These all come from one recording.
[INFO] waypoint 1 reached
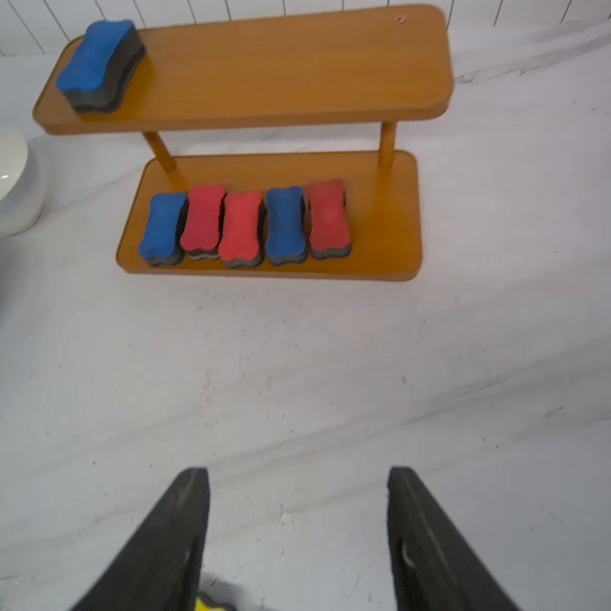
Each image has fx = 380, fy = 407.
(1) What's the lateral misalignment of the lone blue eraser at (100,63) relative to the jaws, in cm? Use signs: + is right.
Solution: -13.9
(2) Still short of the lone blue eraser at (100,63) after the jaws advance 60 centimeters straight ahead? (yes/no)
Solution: No
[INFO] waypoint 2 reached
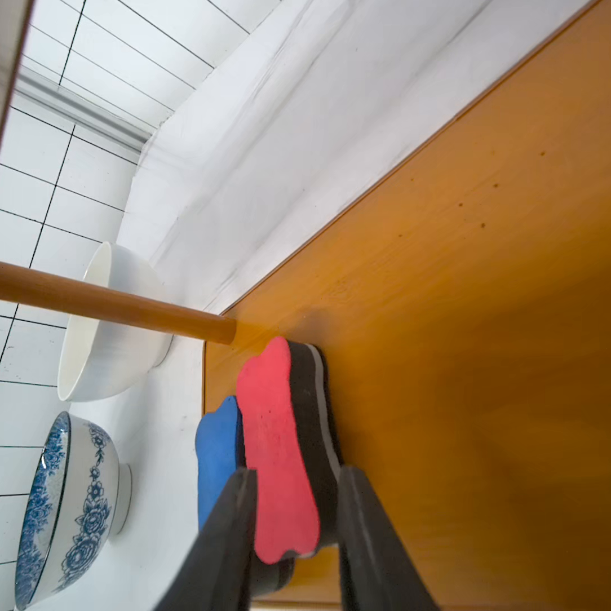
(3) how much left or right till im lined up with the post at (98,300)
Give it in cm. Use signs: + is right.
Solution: -9.7
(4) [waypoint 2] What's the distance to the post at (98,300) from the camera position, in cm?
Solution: 18.4
